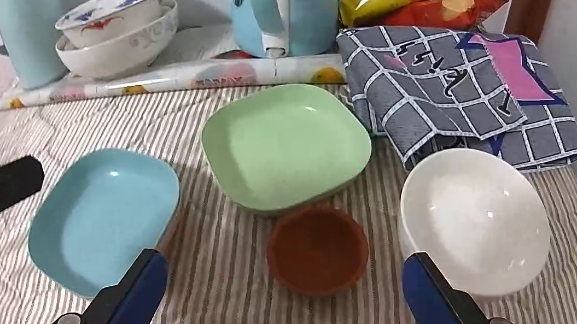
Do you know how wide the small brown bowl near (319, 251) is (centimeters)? Approx. 7.3 cm.
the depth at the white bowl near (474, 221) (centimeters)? Approx. 23.5 cm.
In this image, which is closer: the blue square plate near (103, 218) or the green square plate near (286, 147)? The blue square plate.
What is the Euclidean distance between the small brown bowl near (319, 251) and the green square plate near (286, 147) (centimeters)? Approx. 12.3 cm.
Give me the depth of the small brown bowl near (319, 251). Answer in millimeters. Approx. 240 mm.
